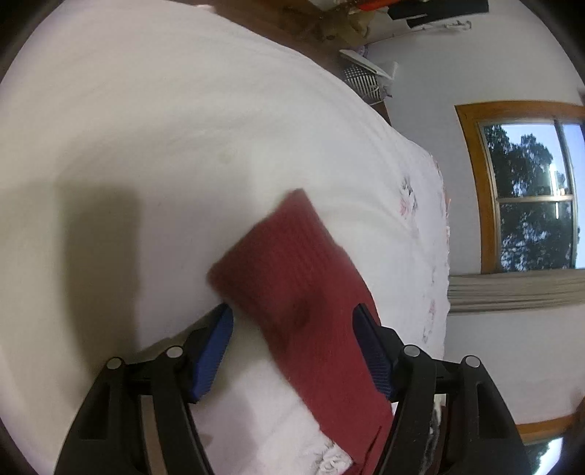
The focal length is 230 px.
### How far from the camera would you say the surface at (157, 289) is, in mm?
About 75 millimeters.

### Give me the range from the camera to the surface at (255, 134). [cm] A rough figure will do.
About 11 centimeters.

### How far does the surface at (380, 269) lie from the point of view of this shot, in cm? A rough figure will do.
About 24 centimeters.

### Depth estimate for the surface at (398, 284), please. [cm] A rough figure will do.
About 31 centimeters.

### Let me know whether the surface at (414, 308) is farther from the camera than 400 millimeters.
Yes.

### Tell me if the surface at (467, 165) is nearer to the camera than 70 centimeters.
No.

